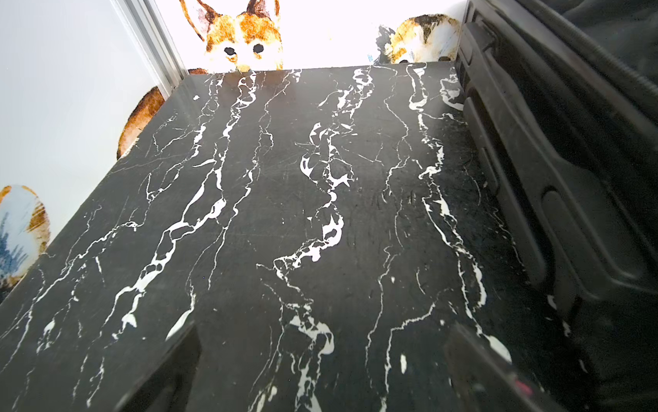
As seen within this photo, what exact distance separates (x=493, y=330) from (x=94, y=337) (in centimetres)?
25.2

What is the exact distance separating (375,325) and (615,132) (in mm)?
142

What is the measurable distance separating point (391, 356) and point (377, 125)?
20.8 cm

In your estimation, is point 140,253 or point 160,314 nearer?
point 160,314

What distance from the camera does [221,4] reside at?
0.370 metres

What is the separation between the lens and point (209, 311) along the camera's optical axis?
0.178 m

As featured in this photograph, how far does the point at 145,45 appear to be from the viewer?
1.245ft

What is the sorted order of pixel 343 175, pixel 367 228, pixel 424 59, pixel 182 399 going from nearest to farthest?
pixel 182 399
pixel 367 228
pixel 343 175
pixel 424 59

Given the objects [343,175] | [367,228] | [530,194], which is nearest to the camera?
[530,194]

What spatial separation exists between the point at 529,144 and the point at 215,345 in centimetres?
20.8

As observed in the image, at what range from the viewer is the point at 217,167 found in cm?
26.2

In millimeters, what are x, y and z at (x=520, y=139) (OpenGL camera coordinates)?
(103, 34, -140)

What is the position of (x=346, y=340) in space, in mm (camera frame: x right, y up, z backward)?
(10, -75, -161)

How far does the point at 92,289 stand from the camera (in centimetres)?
19.4

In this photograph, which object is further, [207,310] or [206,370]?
[207,310]

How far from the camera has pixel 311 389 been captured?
149mm

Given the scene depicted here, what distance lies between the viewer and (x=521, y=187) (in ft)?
0.516

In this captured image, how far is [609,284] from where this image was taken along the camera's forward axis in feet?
0.298

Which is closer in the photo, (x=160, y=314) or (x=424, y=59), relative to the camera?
(x=160, y=314)

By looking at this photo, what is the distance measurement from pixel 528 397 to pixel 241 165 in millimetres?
253

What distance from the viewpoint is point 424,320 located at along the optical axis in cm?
16.4

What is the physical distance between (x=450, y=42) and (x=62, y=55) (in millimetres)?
496

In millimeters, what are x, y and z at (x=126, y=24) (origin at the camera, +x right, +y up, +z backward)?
(-287, 241, -354)
